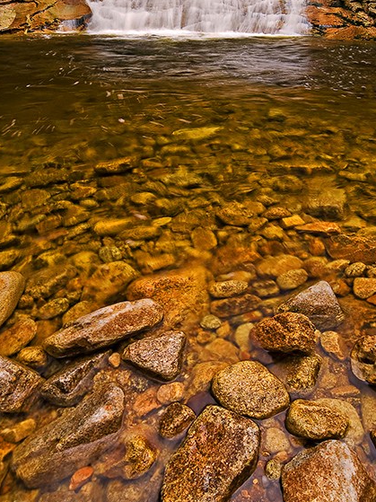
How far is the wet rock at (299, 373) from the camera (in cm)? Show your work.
Opposite edges: (278, 366), (320, 366)
True size: about 19.6 cm
Size in pixels = 320 - 278 = 42 px
Focal length: about 400 px
Distance = focal length * true size / size in pixels = 400 * 19.6 / 42 = 186.7 cm
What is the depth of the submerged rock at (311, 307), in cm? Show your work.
Opposite edges: (278, 311), (329, 284)
True size: about 31.4 cm
Size in pixels = sqrt((329 - 278)^2 + (311 - 284)^2) = 58 px
Distance = focal length * true size / size in pixels = 400 * 31.4 / 58 = 216.6 cm
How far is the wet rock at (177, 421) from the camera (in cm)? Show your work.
Opposite edges: (187, 405), (162, 438)
True size: about 17.0 cm
Size in pixels = sqrt((187 - 162)^2 + (438 - 405)^2) = 41 px
Distance = focal length * true size / size in pixels = 400 * 17.0 / 41 = 165.9 cm
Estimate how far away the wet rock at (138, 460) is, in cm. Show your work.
Opposite edges: (138, 434), (138, 478)
True size: about 16.9 cm
Size in pixels = 478 - 434 = 44 px
Distance = focal length * true size / size in pixels = 400 * 16.9 / 44 = 153.6 cm
